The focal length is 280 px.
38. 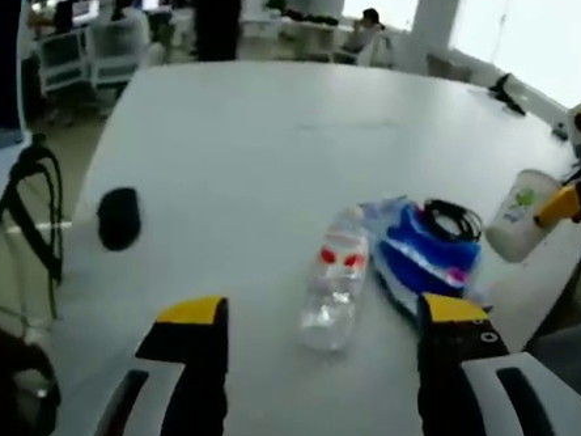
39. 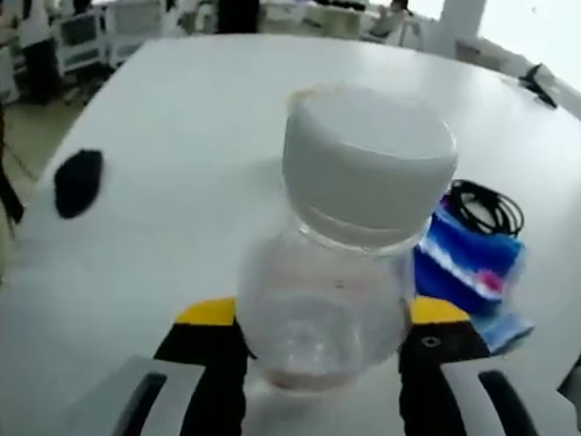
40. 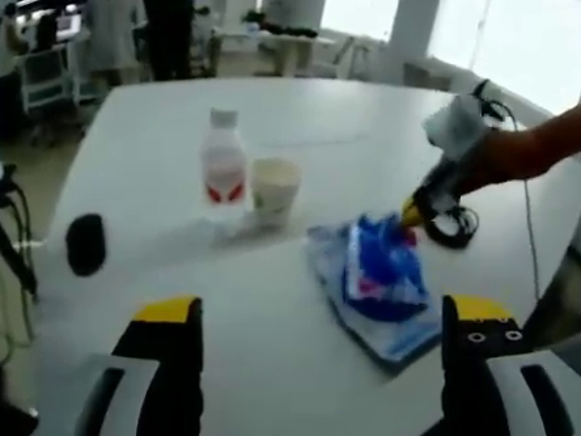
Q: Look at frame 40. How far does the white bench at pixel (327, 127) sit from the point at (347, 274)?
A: It's about 49.1 cm.
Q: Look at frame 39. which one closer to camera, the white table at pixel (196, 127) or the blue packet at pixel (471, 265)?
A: It looks like the blue packet is nearer.
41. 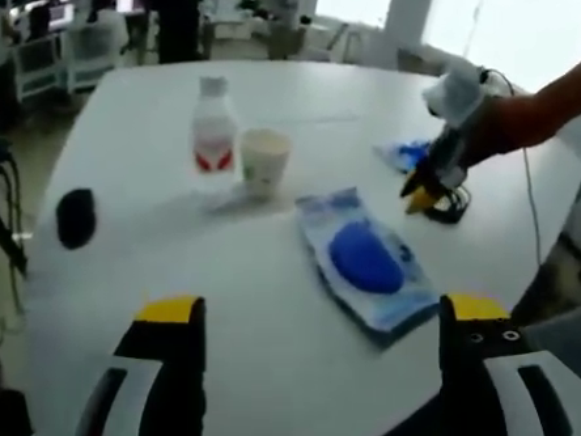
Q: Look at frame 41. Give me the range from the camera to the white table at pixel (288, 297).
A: About 29.2 cm from the camera.
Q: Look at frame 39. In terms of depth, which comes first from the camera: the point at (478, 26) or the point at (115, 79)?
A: Looks like the point at (115, 79).
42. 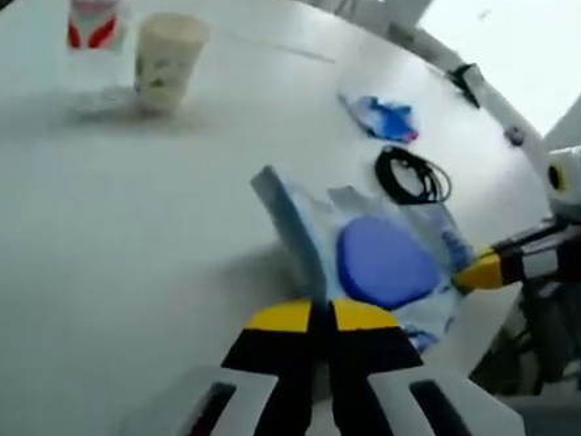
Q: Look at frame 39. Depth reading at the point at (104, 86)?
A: It's about 45.7 cm away.
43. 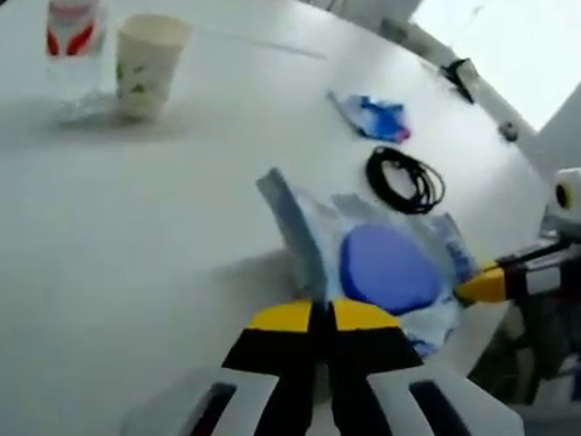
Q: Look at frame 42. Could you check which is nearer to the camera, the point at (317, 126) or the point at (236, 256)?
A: That's the point at (236, 256).
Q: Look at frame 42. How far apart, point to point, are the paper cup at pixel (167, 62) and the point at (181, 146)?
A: Around 7.3 cm, point to point.
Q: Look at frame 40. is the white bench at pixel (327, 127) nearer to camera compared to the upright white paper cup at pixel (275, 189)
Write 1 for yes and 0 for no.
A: 0
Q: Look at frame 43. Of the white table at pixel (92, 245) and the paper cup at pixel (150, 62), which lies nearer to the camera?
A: The white table, by the look of it.
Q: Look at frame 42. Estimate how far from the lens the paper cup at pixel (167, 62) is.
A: It's about 18.1 cm away.
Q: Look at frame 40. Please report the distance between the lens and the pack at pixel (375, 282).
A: Somewhere near 31.7 cm.
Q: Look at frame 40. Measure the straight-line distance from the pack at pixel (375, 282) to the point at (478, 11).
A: My estimate is 296.1 cm.
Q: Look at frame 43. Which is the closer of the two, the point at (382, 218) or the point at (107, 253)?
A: The point at (107, 253).
